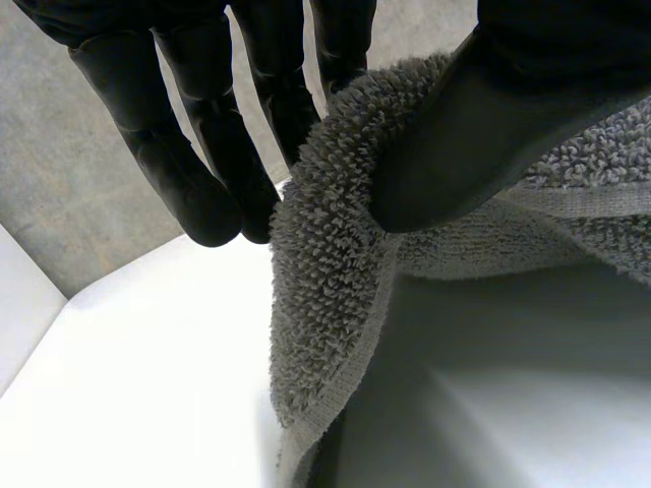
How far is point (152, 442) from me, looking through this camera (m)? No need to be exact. 0.29
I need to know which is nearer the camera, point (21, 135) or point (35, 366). point (35, 366)
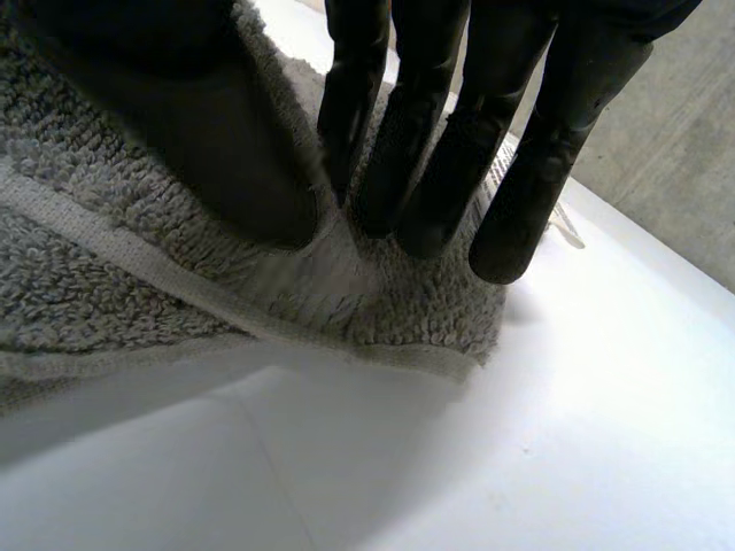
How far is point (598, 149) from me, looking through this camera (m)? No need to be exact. 0.55
